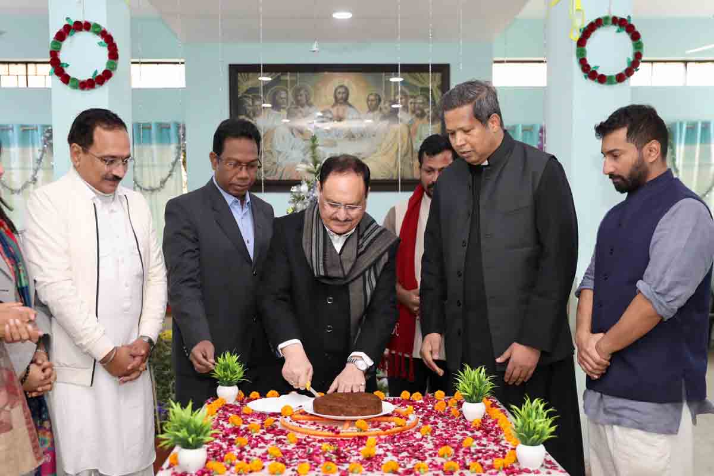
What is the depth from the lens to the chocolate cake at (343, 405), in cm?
201.2
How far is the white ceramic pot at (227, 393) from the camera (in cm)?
220.9
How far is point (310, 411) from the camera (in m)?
2.053
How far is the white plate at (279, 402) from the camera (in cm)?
217.4
